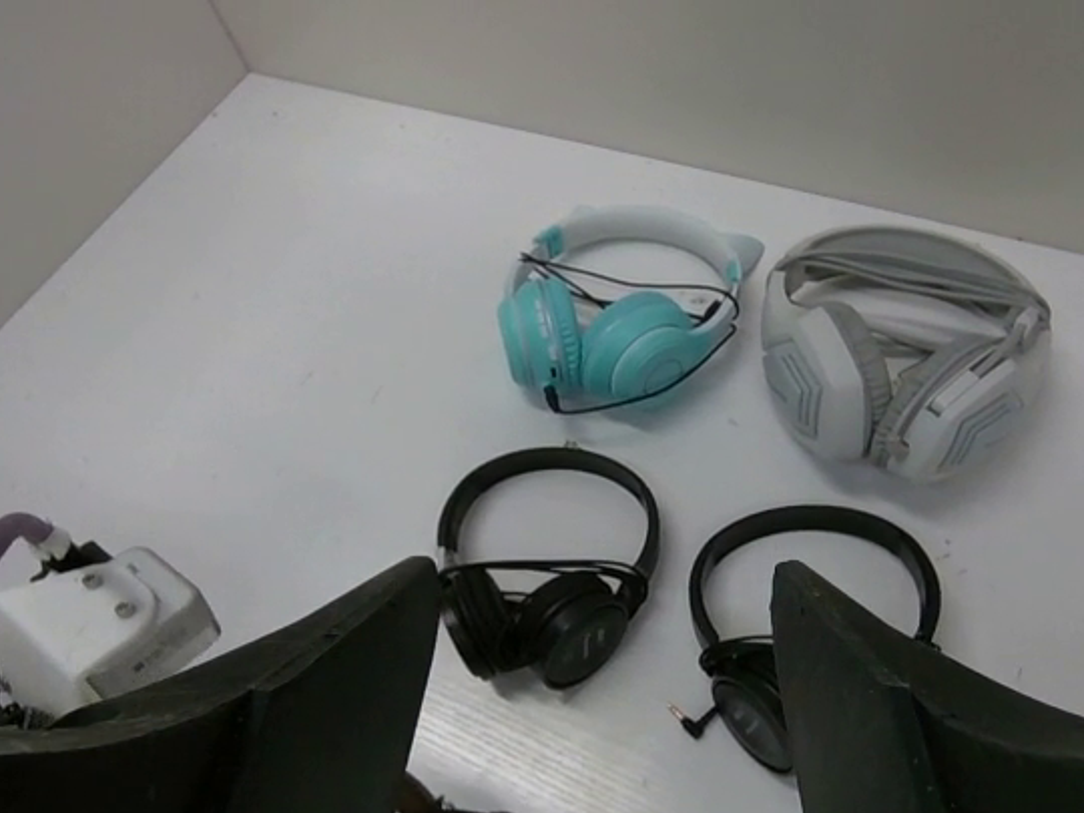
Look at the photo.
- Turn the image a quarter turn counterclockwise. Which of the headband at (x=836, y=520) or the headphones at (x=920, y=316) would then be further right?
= the headband
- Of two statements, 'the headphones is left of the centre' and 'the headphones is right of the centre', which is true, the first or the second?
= the second
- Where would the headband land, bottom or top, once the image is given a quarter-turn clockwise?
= bottom
